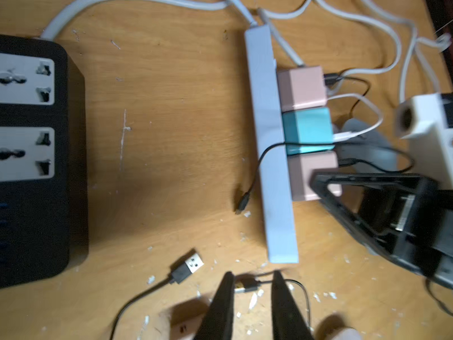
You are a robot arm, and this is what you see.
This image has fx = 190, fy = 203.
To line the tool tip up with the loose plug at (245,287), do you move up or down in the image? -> Down
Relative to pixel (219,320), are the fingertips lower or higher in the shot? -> Higher
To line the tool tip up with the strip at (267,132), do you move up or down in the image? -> Up
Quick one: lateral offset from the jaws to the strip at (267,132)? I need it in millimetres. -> Right: 18 mm
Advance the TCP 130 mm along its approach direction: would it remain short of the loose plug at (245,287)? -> No
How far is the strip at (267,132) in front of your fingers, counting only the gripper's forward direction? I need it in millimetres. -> Around 116 mm
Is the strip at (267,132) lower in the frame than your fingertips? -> No
